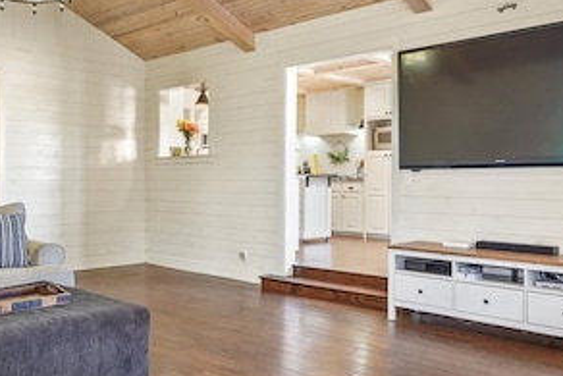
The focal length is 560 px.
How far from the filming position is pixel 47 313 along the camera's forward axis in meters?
2.42

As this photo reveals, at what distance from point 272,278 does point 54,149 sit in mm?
3021

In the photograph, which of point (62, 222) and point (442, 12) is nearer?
point (442, 12)

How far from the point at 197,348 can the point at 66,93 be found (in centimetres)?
414

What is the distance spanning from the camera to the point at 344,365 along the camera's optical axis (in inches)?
136

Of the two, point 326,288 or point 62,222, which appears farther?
point 62,222

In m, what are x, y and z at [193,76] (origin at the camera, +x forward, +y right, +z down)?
(6.80, -1.10, -1.37)

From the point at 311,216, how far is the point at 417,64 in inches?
142

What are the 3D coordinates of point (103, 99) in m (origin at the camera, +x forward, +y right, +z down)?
(6.91, -2.29, -1.13)

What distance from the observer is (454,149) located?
477 cm

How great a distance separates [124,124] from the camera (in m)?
7.19

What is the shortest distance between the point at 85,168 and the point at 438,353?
4724 millimetres

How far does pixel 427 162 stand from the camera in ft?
16.2

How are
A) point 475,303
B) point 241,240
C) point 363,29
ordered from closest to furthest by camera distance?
point 475,303 < point 363,29 < point 241,240

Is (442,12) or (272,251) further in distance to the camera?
(272,251)

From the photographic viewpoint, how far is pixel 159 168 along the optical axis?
7243mm

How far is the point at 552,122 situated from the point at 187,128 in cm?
411

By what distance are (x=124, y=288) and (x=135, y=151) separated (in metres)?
2.35

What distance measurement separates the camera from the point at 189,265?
682 cm

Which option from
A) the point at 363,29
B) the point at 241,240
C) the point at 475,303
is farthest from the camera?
the point at 241,240

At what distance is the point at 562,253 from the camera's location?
4317 millimetres

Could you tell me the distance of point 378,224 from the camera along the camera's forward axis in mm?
8832

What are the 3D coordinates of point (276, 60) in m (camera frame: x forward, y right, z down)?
(6.01, -0.08, -1.35)
